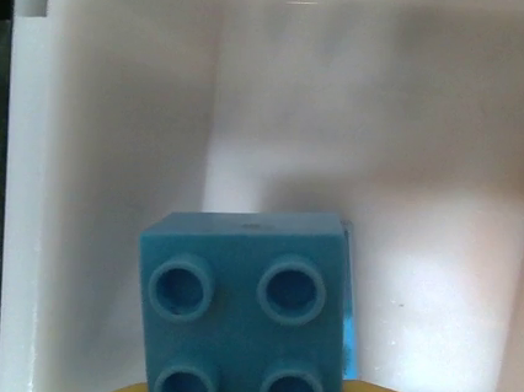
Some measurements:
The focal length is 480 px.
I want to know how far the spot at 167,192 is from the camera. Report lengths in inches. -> 5.4 in
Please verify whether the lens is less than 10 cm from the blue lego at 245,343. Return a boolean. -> True
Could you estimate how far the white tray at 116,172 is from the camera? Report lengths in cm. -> 11.2 cm
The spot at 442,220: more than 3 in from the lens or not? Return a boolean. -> True
